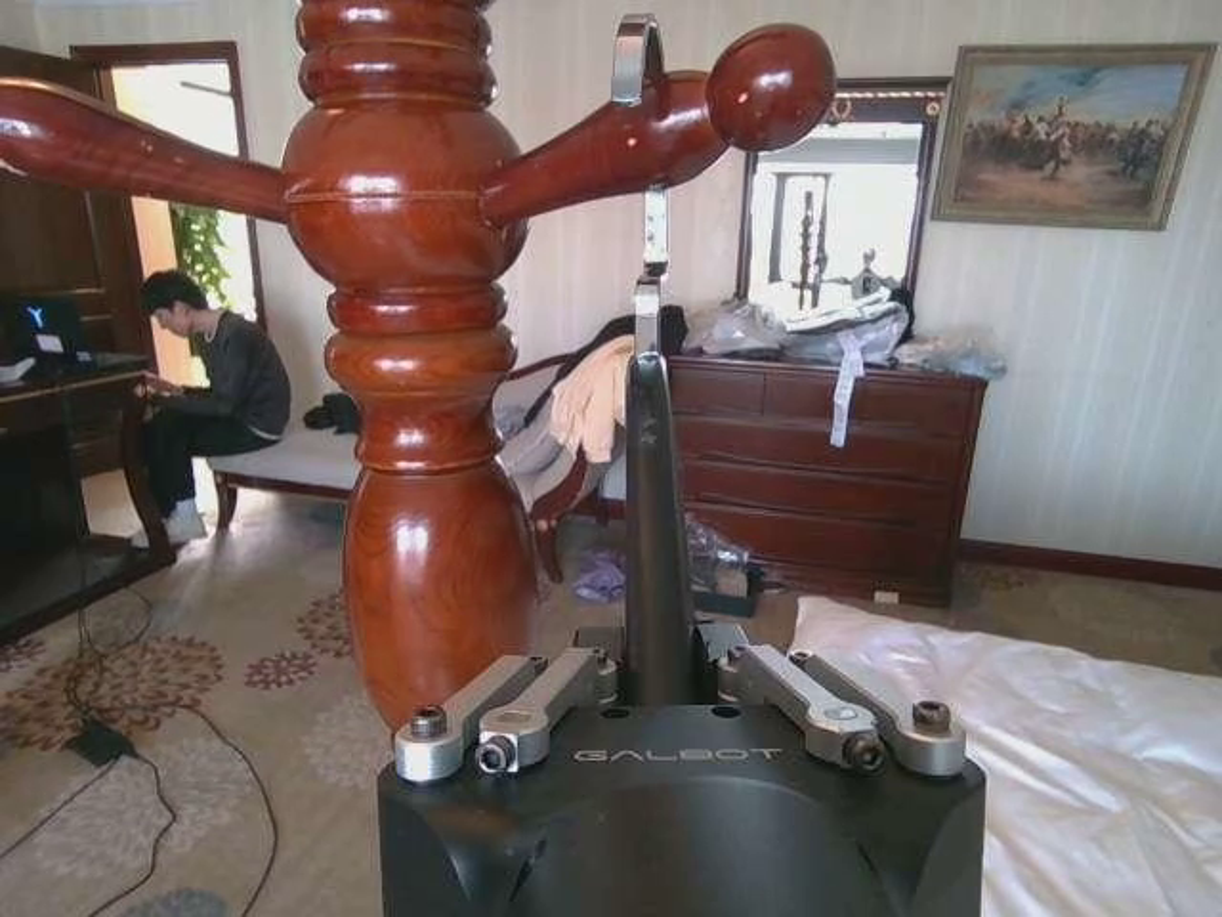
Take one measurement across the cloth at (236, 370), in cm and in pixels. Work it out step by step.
True size ≈ 41.3 cm
Edge pixels: (221, 418), (253, 323)
Apparent size = √((253 − 221)² + (418 − 323)²) = 100 px
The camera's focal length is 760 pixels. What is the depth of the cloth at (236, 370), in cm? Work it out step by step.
Depth = focal length × true size ÷ apparent size = 760 × 41.3 ÷ 100 = 313.9 cm
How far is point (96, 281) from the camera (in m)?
3.874
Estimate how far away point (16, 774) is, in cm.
188.0
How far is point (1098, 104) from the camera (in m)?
2.707
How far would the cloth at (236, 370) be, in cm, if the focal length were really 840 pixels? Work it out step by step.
Depth = focal length × true size ÷ apparent size = 840 × 41.3 ÷ 100 = 346.9 cm
